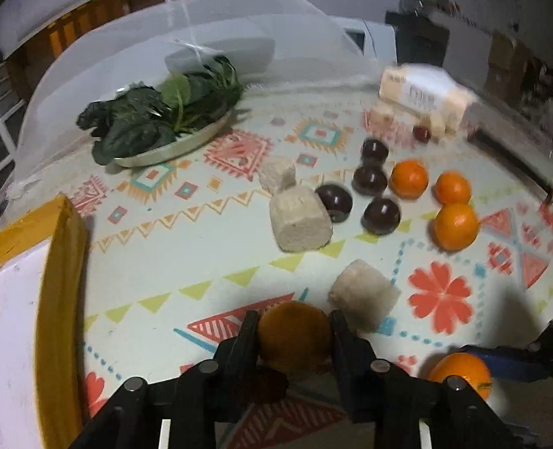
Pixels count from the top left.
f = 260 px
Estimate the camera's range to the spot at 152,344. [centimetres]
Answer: 12.8 cm
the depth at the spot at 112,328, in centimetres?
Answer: 13.4 cm
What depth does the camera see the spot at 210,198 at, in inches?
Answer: 8.2 in
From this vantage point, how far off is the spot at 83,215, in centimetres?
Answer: 21.0 cm
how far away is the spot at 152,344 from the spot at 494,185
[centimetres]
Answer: 36.3 cm
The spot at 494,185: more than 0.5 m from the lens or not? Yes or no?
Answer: no
